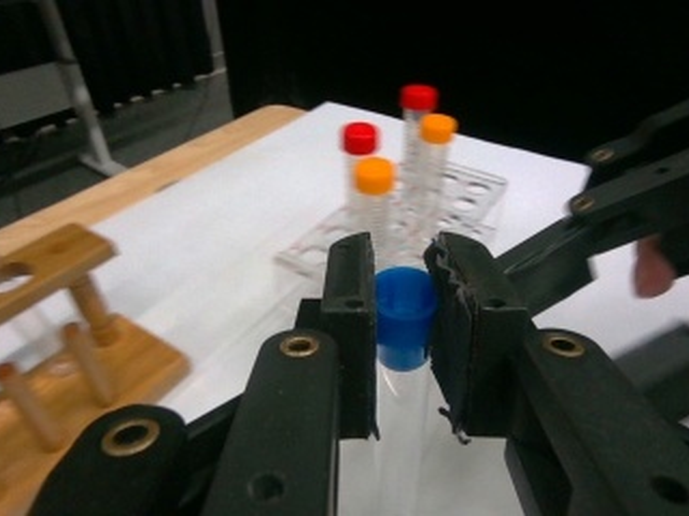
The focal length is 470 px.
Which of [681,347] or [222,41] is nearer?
[681,347]

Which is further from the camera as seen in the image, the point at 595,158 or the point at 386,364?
the point at 595,158

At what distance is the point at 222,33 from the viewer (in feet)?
4.558

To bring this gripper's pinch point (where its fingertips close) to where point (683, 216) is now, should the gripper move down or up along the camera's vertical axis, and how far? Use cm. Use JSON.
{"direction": "up", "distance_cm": 2.1}

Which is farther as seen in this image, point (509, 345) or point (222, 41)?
point (222, 41)

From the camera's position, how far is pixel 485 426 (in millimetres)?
81

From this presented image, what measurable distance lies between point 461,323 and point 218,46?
292.5 cm

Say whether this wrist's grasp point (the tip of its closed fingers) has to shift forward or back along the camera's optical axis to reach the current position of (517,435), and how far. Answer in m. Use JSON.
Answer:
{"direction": "back", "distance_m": 0.038}

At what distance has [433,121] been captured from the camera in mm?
280

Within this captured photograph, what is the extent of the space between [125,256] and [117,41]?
2122mm

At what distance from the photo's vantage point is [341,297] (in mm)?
81

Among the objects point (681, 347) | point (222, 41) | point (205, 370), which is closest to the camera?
point (681, 347)

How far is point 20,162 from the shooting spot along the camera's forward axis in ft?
5.907

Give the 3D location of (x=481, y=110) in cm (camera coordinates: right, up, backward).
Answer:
(30.5, 32.8, -103.1)

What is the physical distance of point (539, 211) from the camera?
419mm

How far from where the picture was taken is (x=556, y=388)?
6.0cm

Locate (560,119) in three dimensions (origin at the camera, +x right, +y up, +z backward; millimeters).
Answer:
(428, 274, -907)

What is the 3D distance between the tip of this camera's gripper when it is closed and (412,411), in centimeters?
2.9

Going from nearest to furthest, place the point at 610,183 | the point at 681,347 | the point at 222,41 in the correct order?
the point at 681,347 < the point at 610,183 < the point at 222,41

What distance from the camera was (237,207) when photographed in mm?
429

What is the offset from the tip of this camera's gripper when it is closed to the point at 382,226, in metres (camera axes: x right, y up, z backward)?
(0.007, 0.024, -0.139)

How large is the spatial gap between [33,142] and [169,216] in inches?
75.83

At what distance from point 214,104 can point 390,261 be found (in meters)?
2.258

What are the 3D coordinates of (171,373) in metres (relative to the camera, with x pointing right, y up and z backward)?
(-0.098, -0.066, -0.269)

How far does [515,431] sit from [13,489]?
0.787 ft

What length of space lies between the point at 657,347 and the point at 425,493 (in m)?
0.166

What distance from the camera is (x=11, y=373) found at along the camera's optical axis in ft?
0.643
